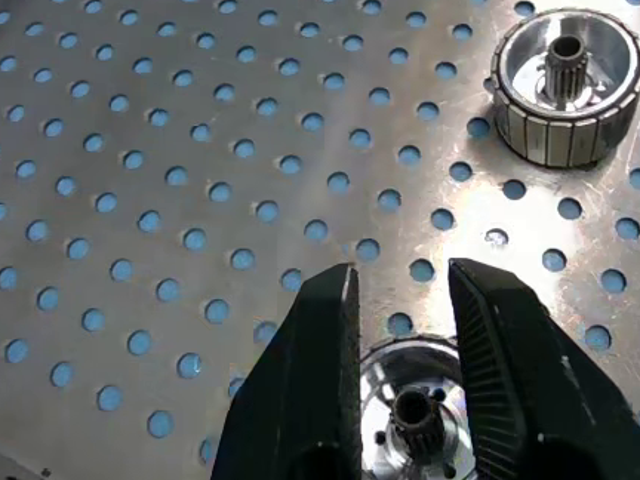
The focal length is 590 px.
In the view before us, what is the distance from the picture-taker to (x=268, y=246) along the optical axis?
0.168 metres

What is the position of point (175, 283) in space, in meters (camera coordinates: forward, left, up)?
(0.169, 0.041, -0.012)

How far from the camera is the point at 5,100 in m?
0.205

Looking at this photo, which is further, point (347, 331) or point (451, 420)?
point (451, 420)

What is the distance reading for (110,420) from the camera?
0.157m

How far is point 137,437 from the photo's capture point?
0.154 m

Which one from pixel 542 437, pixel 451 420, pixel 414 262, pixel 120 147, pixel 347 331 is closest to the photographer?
pixel 542 437

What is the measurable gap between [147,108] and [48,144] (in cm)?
3.5

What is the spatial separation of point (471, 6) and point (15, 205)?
0.525ft

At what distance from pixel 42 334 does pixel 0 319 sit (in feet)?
0.049

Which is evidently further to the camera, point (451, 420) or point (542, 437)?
point (451, 420)

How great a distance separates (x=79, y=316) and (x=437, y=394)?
0.336 ft

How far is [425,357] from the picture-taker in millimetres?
138

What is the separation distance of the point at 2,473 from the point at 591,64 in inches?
7.08

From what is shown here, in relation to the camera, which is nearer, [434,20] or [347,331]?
[347,331]

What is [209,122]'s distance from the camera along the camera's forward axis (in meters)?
0.186

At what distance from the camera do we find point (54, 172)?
0.190m

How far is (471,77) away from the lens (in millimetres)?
176

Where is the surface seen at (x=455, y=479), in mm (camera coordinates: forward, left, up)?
(127, -29, -52)

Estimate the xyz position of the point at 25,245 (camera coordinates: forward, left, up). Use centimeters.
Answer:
(18.2, 8.9, -0.2)

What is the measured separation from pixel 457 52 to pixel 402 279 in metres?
0.076

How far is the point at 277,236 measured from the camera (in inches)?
6.64

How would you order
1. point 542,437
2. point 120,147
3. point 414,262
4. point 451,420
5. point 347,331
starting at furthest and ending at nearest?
point 120,147
point 414,262
point 451,420
point 347,331
point 542,437
